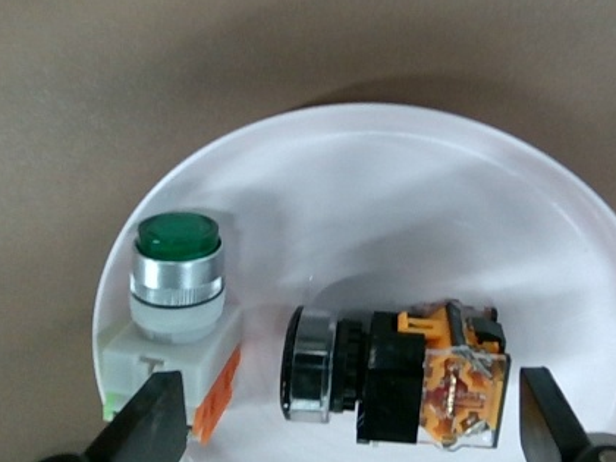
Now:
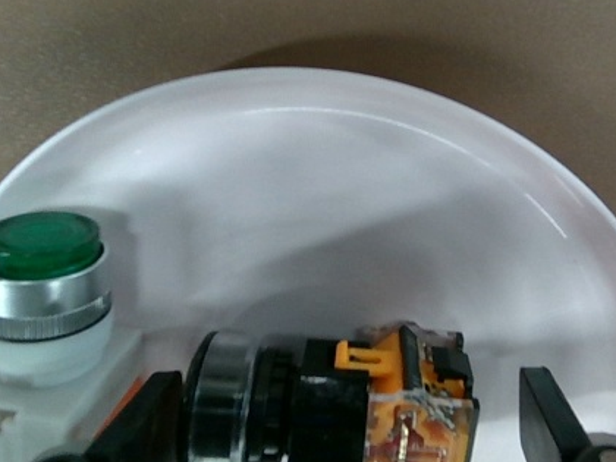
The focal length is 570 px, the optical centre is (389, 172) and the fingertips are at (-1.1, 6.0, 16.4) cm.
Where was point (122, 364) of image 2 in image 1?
[231, 331]
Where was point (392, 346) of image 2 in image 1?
[441, 317]
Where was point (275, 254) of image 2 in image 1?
[348, 245]
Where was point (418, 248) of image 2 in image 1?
[459, 239]
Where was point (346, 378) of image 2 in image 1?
[407, 340]
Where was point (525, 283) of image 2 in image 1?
[544, 266]
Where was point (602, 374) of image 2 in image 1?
[603, 328]
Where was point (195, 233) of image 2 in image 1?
[286, 230]
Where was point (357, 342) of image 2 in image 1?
[413, 314]
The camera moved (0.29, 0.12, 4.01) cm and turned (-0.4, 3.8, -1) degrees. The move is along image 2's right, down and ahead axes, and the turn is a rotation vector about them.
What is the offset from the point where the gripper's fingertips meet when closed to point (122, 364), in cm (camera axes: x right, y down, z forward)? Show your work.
Same point in image 1: (231, 331)
Lens distortion: small
Corrected for the turn = (231, 331) rotated by (0.4, -3.8, 1) degrees = (187, 327)
Disparity in x = 187 - 122 = 65 px
Pixels from centre = 187 - 389 = -202 px
Depth = (focal length · move right - pixels from centre · move ahead) / disparity = (570 · 0.29 - (-202) · 4.01) / 65 = (165.3 - (-810.02)) / 65 = 975.32 / 65 = 15.0 cm
Right of the camera = (x - centre x) · depth / focal length = (122 - 389) · 15.0 / 570 = -7.0 cm
Down from the camera = (y - centre y) · depth / focal length = (364 - 172) · 15.0 / 570 = 5.1 cm
Offset = (right, down, depth) - fingertips = (-7.0, 5.1, 15.0) - (-1.1, 6.0, 16.4) = (-5.9, -0.9, -1.4) cm
Would the fingertips close on that exact spot? no
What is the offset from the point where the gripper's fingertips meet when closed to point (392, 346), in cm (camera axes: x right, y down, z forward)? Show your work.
Same point in image 1: (441, 317)
Lens distortion: small
Corrected for the turn = (441, 317) rotated by (0.4, -3.8, 1) degrees = (401, 313)
Disparity in y = 313 - 346 = -33 px
Pixels from centre = 313 - 172 = 141 px
Depth = (focal length · move down - pixels from centre · move ahead) / disparity = (570 · 0.12 - 141 · 4.01) / (-33) = (68.4 - 565.41) / (-33) = -497.01 / (-33) = 15.1 cm
Right of the camera = (x - centre x) · depth / focal length = (392 - 389) · 15.1 / 570 = 0.1 cm
Down from the camera = (y - centre y) · depth / focal length = (346 - 172) · 15.1 / 570 = 4.6 cm
Offset = (right, down, depth) - fingertips = (0.1, 4.6, 15.1) - (-1.1, 6.0, 16.4) = (1.2, -1.4, -1.3) cm
Would the fingertips close on that exact spot? maybe
